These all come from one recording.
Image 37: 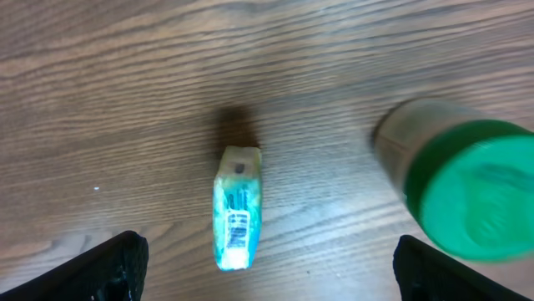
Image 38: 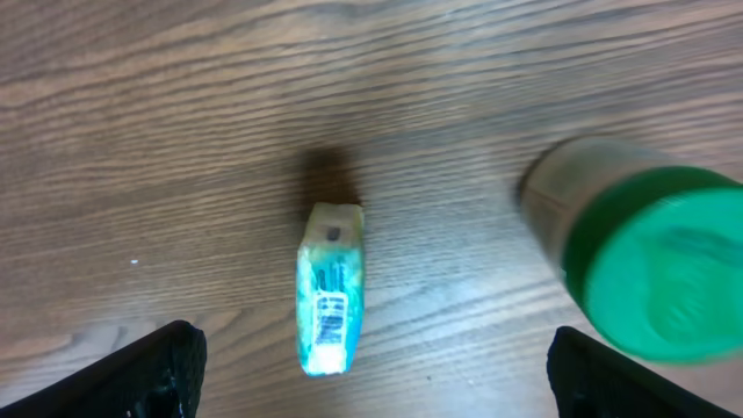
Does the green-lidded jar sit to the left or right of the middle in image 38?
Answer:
right
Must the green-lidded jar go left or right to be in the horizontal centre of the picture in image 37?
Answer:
left
